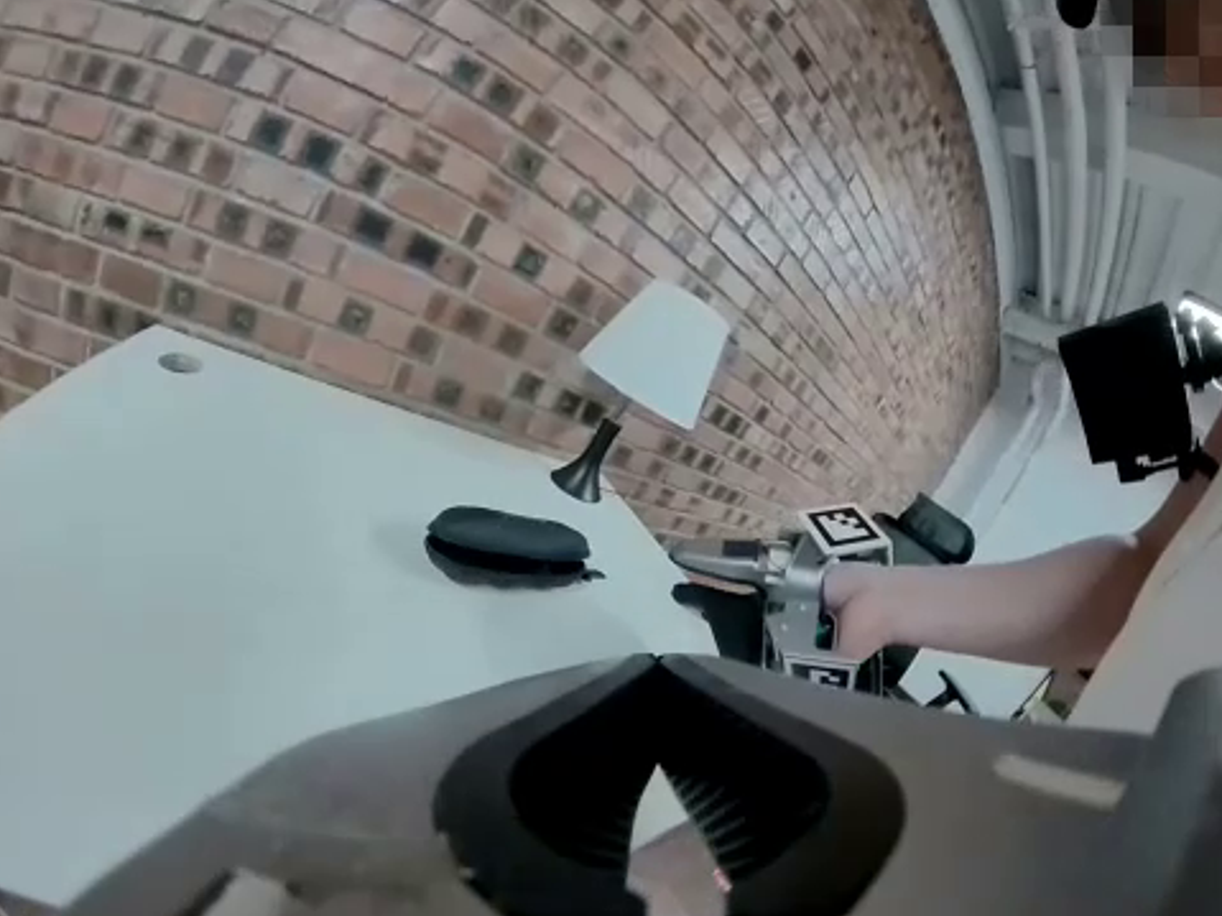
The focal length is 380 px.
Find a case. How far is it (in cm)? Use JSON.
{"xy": [503, 544], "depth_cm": 34.6}
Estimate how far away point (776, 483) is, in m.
1.199
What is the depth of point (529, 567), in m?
0.390
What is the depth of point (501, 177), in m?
0.463
